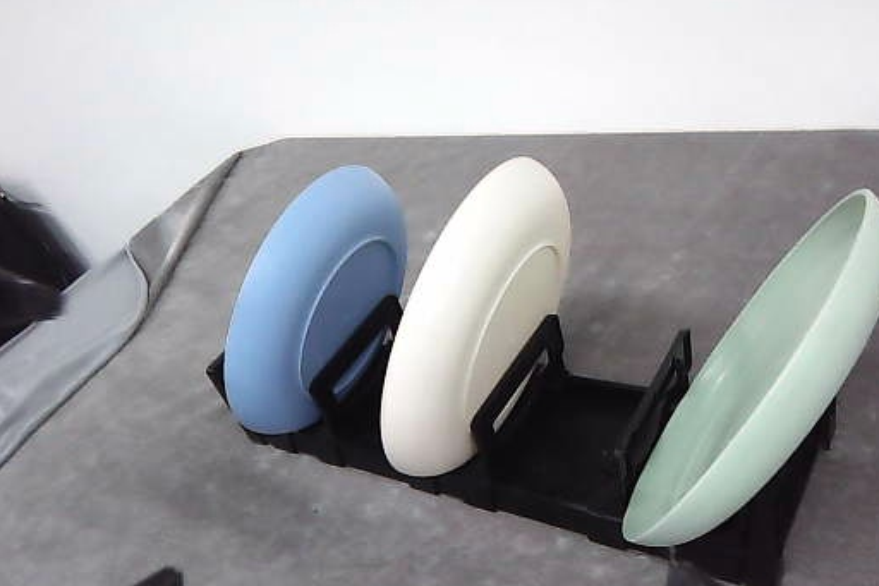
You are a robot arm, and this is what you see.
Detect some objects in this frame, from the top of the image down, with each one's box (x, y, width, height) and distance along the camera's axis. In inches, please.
white plate: [381, 158, 189, 318]; 15.7 in
blue plate: [223, 165, 184, 270]; 19.1 in

